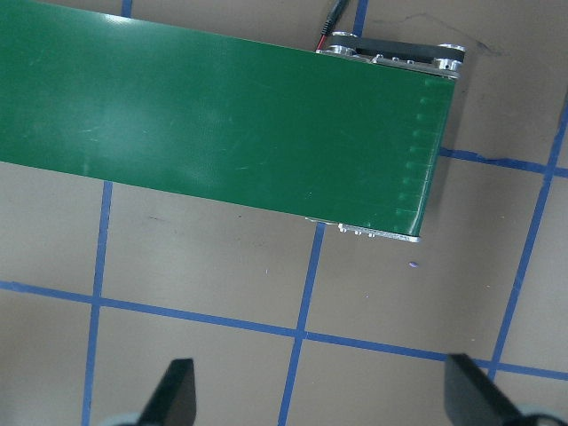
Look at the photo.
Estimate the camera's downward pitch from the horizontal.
80 degrees
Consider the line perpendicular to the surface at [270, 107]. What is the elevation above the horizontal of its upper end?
89 degrees
